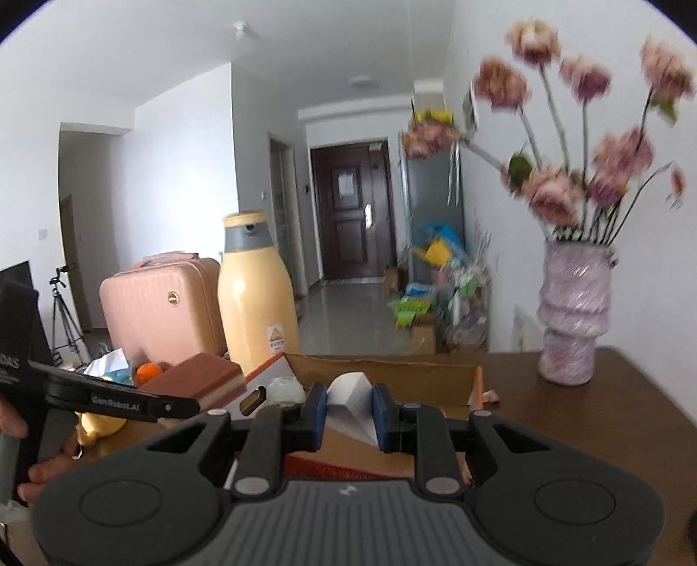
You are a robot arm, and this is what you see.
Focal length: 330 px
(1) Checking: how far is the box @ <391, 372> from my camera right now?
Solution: 19.2 inches.
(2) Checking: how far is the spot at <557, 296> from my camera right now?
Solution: 17.3 inches.
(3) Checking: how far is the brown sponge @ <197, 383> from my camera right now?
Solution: 11.1 inches.
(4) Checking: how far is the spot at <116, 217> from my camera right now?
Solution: 115.4 inches.
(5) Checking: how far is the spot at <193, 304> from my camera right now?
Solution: 22.7 inches.
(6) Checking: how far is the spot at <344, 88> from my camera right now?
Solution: 131.2 inches.
